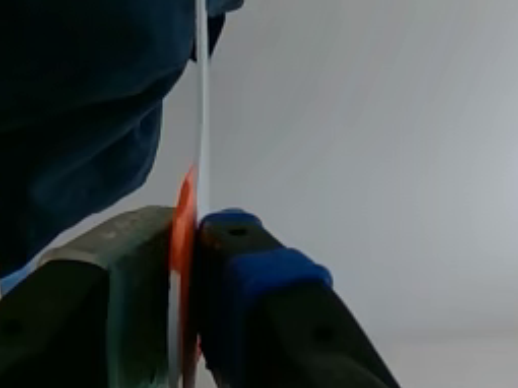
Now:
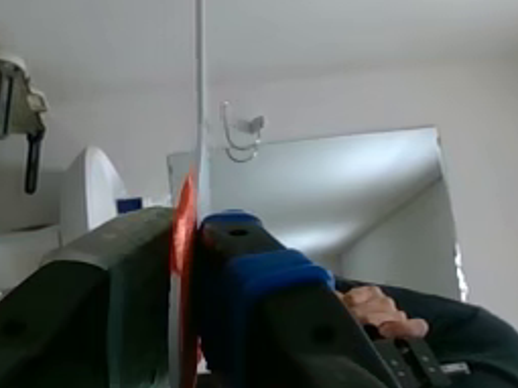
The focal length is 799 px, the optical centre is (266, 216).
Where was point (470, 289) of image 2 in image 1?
out of view
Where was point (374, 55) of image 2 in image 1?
[513, 322]
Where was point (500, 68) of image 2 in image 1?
out of view
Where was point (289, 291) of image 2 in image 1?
on the gripper
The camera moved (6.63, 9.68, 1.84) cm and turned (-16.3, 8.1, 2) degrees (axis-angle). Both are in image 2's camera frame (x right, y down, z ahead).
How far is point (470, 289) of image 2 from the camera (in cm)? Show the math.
Same point in image 1: out of view, so can't triangulate
Estimated depth ≈ 251.4 cm
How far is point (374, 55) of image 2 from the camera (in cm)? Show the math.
Same point in image 1: (513, 322)
Lens distortion: small
With the camera's turn undone = (513, 322) rotated by (16.3, -8.1, -2) degrees = (393, 87)
Parallax in y = 87 - 55 = 32 px
Pixels from centre = 87 - 216 = -129 px
Depth = (focal length · move down - pixels from centre · move ahead) / parallax = (799 · 9.68 - (-129) · 1.84) / 32 = (7734.32 - (-237.36)) / 32 = 7971.68 / 32 = 249.1 cm
